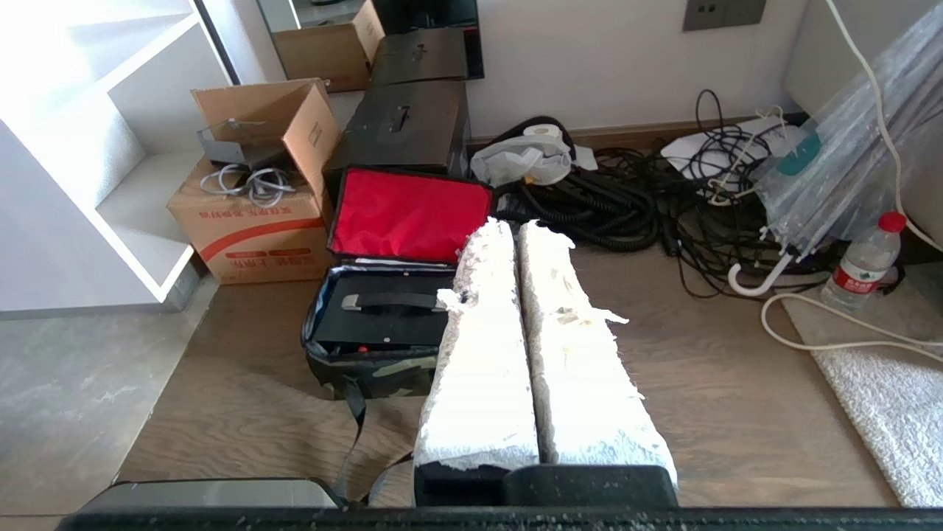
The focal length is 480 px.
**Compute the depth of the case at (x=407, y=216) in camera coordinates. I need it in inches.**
35.1

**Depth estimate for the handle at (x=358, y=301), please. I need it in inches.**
32.1

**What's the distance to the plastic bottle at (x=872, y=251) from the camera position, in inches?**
30.8

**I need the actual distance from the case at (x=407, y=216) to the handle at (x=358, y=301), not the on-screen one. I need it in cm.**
18.6

